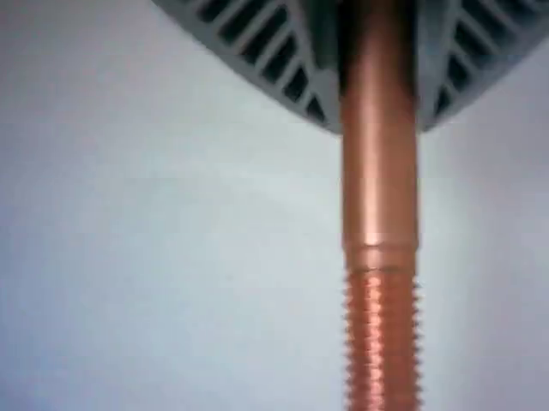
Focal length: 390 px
Between the surface at (x=217, y=323) and the surface at (x=166, y=151), what's closest to the camera? Answer in a sentence. The nearer one is the surface at (x=166, y=151).
Work out how far the surface at (x=455, y=162) is from the camera's viewpoint. In m, please. Tell me briefly. 0.168m or so.
If I'm looking through this camera, how far away is the surface at (x=37, y=175) (m)? Tell me briefly. Roughly 0.155m.
What's the distance from my viewpoint to the surface at (x=120, y=94) (m)? Answer in a sentence. Its depth is about 0.142m.
distance from camera to the surface at (x=506, y=158) (m)? Tell me briefly. Estimated at 0.169m.
distance from camera to the surface at (x=515, y=149) (m)? Answer in a sentence. I'd say 0.167m.
